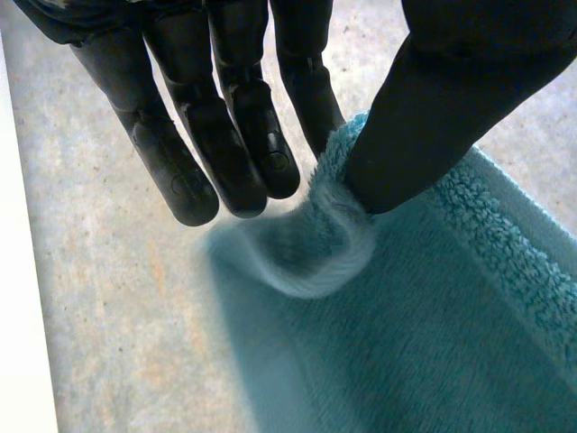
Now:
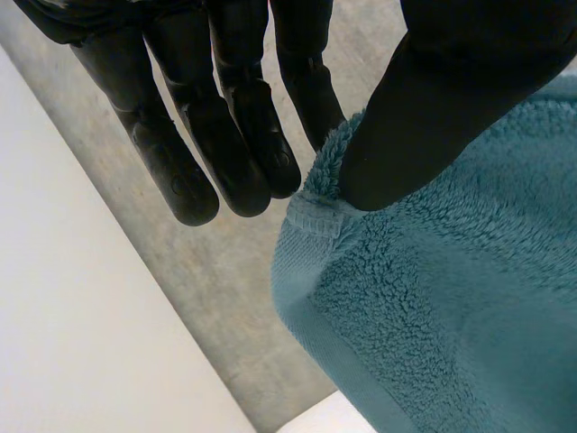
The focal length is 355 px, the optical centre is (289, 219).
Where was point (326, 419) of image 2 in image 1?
out of view
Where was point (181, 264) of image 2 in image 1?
[94, 411]
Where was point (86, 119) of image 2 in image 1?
[63, 234]
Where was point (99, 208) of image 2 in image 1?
[34, 327]
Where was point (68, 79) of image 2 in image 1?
[64, 195]
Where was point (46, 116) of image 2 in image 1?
[27, 222]
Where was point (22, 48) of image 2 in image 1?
[37, 159]
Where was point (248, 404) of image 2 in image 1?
out of view
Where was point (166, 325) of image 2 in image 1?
out of view
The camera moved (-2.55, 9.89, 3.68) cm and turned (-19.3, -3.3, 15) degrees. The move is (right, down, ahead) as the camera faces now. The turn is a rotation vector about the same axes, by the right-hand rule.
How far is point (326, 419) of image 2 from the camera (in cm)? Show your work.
Match in image 1: out of view, so can't triangulate
Depth ≈ 63.1 cm
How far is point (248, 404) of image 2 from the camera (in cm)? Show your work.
Match in image 1: out of view, so can't triangulate
Depth ≈ 70.4 cm
